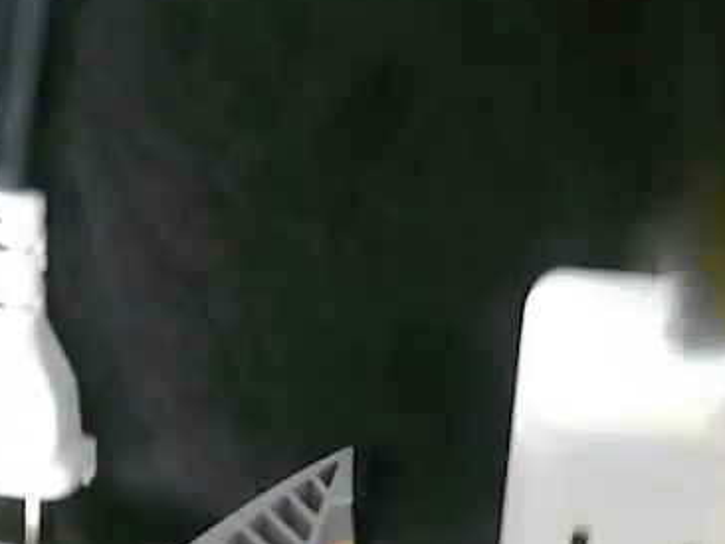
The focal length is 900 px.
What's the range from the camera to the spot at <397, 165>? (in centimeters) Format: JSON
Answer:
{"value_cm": 11.9}
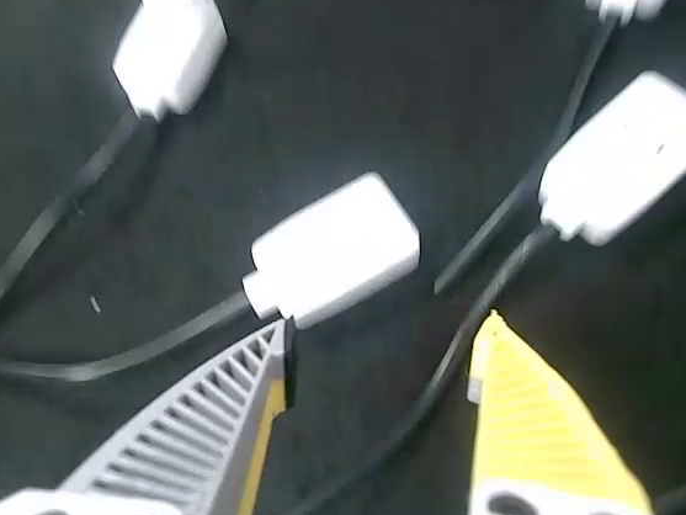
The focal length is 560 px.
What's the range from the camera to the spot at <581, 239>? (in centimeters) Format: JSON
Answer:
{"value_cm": 17.9}
